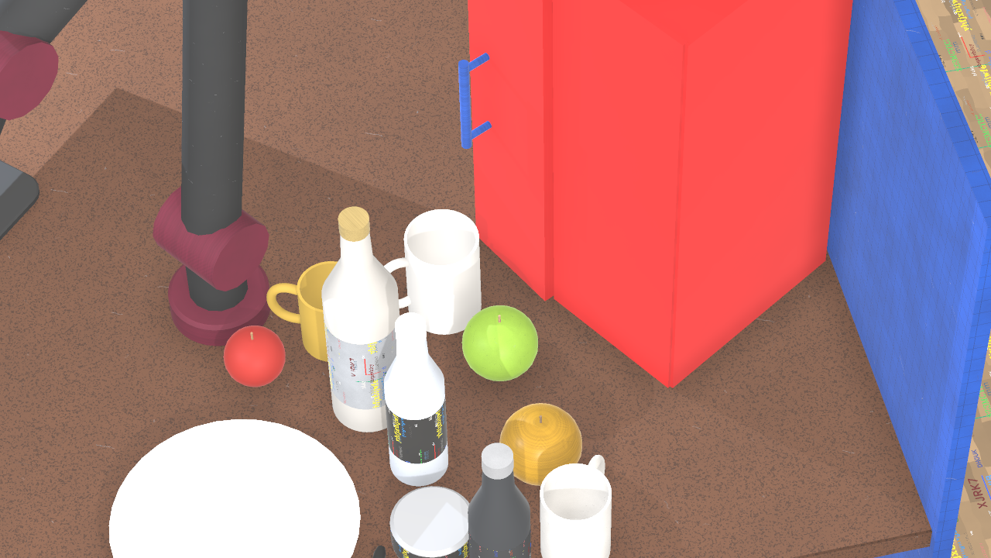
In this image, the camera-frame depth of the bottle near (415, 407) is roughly 3.07 m.
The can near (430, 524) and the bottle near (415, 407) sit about 0.12 m from each other.
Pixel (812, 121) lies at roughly 3.13 m from the camera.
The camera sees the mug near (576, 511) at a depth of 3.14 m.
